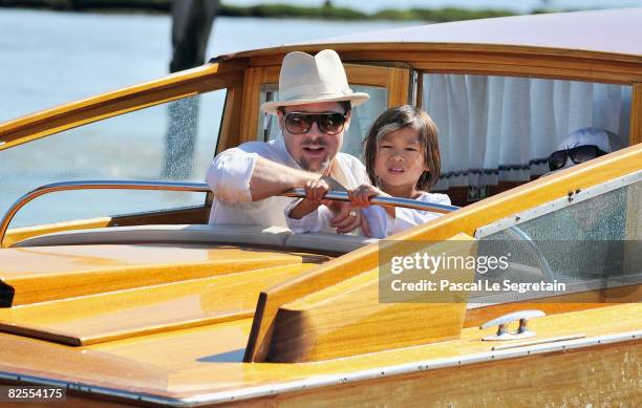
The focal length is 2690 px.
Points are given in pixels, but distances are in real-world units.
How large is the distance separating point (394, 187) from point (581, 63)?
1.20 metres

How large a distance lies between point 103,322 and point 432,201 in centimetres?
191

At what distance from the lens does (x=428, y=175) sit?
31.9 ft

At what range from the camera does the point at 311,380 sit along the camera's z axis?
6.79 meters

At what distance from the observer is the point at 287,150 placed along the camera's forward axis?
10.1 metres

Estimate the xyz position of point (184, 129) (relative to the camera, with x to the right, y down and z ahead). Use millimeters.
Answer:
(-632, -344, 12406)

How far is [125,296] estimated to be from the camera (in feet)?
27.7

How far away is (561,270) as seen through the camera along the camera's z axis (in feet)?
26.8

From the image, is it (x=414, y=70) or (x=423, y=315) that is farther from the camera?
(x=414, y=70)

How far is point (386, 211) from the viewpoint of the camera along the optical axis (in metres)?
9.52

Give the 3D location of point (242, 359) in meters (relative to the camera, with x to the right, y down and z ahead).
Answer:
(-0.21, 0.41, 7.11)

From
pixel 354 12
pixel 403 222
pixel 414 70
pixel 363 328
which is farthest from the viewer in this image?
pixel 354 12

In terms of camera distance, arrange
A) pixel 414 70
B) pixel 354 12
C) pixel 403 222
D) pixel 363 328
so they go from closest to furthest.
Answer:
pixel 363 328, pixel 403 222, pixel 414 70, pixel 354 12

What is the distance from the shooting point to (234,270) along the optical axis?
8.95 m

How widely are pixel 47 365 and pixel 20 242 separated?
318 centimetres

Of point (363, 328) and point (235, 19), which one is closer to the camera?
point (363, 328)

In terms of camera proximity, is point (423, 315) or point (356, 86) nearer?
point (423, 315)

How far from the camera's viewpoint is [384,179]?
9.64 m

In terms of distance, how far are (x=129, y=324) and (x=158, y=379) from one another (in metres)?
1.00

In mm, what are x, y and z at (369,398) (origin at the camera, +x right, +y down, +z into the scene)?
(127, 505, 7000)

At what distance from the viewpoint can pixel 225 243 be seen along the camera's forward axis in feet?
32.1

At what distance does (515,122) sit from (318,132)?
3.16 m

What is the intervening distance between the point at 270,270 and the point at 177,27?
27673mm
